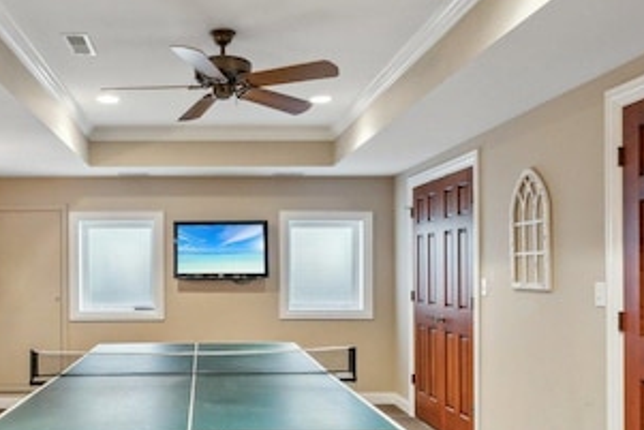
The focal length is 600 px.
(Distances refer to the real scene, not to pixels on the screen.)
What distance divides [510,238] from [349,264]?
251 centimetres

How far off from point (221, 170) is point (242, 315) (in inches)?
61.2

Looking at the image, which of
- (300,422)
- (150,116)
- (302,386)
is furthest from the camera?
(150,116)

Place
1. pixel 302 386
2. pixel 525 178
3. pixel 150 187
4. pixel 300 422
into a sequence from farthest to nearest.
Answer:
pixel 150 187 → pixel 525 178 → pixel 302 386 → pixel 300 422

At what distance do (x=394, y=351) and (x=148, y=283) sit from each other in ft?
8.89

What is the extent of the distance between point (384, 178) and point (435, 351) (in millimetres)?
2000

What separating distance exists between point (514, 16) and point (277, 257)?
4.02 metres

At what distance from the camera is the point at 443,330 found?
538cm

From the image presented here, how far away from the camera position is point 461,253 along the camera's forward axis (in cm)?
508

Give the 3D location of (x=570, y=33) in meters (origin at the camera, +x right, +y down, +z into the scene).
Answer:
(1.00, -0.74, 2.81)

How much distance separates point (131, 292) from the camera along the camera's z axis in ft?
19.9

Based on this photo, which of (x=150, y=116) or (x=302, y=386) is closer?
(x=302, y=386)

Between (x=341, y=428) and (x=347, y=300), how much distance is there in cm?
427

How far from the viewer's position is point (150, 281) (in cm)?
607

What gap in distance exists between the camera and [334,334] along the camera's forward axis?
20.9ft

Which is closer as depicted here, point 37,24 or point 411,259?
point 37,24

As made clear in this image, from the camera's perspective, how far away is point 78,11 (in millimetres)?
2997

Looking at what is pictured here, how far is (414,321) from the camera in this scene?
6037 millimetres

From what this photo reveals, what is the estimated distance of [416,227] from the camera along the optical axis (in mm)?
6031

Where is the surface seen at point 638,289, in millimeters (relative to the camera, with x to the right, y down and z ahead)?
(1447, 372, 3097)

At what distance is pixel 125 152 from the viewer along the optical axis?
5508 mm

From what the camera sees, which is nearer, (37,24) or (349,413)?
(349,413)

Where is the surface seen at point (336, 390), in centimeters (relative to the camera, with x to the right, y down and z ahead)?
(6, 88, 297)
